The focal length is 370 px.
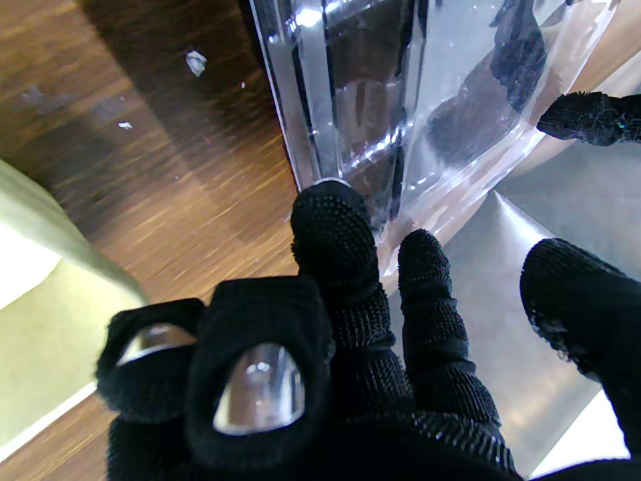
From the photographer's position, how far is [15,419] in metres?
0.108

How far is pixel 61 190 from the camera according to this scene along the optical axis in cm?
10.8

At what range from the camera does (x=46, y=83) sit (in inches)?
3.44

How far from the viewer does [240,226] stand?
0.173 meters

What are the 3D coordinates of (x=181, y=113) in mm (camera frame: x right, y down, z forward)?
(-43, -39, 115)

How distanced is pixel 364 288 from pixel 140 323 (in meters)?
0.047

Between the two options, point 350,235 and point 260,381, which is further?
point 350,235

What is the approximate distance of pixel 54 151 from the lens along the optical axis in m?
0.100

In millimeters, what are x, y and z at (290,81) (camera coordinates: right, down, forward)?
(-10, -52, 118)

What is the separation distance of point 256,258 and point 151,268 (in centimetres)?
5.9

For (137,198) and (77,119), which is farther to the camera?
(137,198)

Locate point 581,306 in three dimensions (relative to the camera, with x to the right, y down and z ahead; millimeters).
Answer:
(50, 13, 67)

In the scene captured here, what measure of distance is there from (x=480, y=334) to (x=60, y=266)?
0.324 metres

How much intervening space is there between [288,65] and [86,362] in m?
0.107

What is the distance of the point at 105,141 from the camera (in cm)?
10.6

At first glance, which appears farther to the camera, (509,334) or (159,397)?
(509,334)

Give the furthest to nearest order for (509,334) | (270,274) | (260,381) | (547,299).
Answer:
1. (509,334)
2. (270,274)
3. (547,299)
4. (260,381)

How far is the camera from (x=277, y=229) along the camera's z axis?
0.197 m

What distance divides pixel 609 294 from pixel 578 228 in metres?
0.392

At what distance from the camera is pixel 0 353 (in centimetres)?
11.5

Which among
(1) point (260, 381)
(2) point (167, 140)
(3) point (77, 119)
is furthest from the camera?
(2) point (167, 140)

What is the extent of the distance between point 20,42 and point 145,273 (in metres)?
0.095

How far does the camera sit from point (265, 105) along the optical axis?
0.436ft
